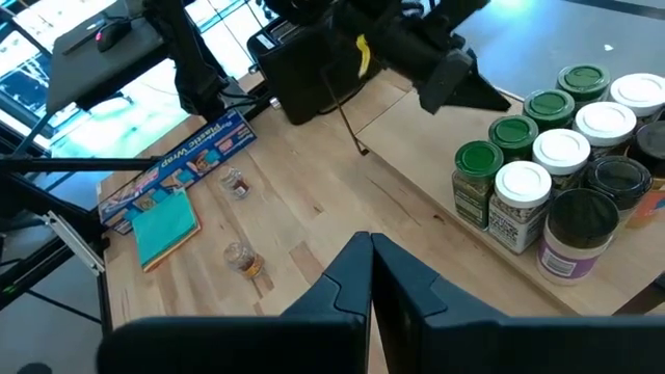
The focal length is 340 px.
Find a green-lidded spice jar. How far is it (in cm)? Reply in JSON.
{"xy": [479, 156], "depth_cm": 32.9}
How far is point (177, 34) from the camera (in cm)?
54.9
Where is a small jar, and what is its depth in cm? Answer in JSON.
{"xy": [562, 149], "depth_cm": 30.3}
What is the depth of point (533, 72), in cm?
160.6
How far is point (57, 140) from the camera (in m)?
3.078
